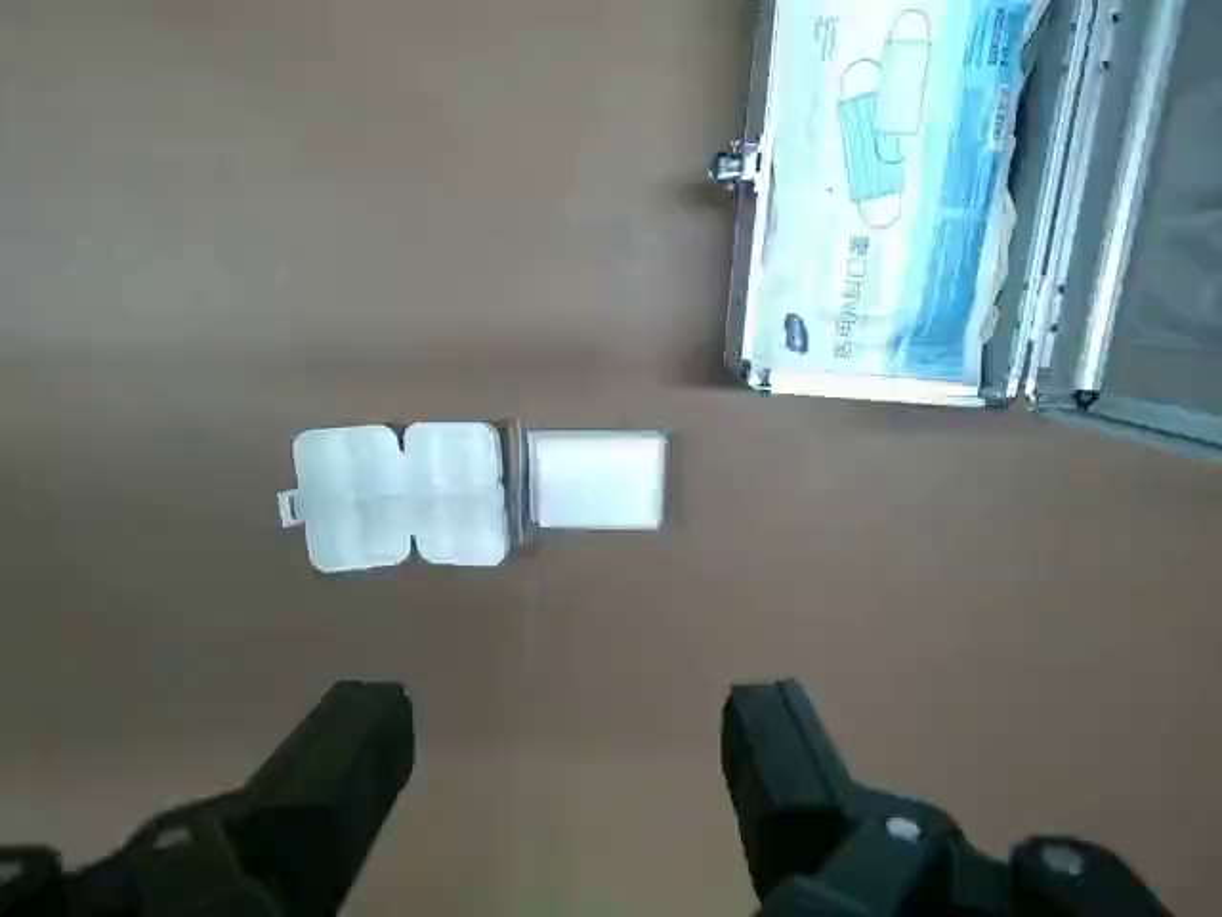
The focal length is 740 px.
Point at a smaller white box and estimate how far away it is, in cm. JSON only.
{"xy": [596, 478], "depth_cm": 54.0}
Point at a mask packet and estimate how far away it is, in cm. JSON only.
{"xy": [879, 232], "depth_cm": 42.9}
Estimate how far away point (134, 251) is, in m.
0.540
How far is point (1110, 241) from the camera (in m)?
0.383
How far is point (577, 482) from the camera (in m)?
0.542
